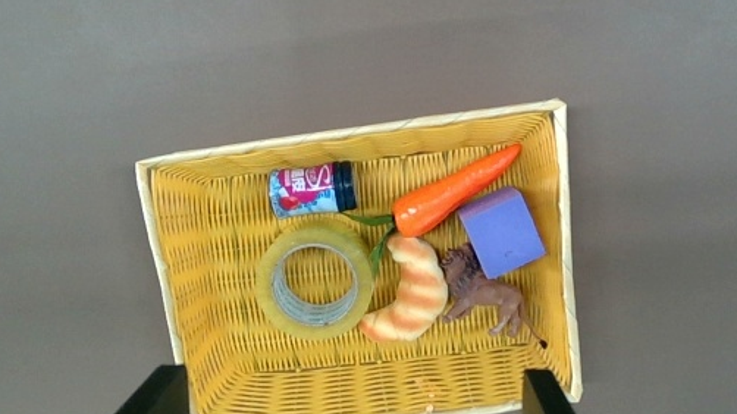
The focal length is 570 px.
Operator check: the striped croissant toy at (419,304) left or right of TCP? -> Right, no doubt.
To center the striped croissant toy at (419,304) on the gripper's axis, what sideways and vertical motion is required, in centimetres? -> To center the striped croissant toy at (419,304) on the tool axis, the gripper moves 3 centimetres to the right and 11 centimetres down.
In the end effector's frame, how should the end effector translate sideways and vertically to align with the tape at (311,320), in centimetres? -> In the gripper's own frame, pointing the fingers straight at the tape at (311,320) calls for a shift of 7 centimetres to the left and 13 centimetres down.
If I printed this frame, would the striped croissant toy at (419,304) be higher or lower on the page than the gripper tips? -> In the frame, the striped croissant toy at (419,304) appears higher than the gripper tips.
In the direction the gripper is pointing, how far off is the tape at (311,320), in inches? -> 15 inches.
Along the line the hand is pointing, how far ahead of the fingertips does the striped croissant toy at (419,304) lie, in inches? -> Close to 15 inches.
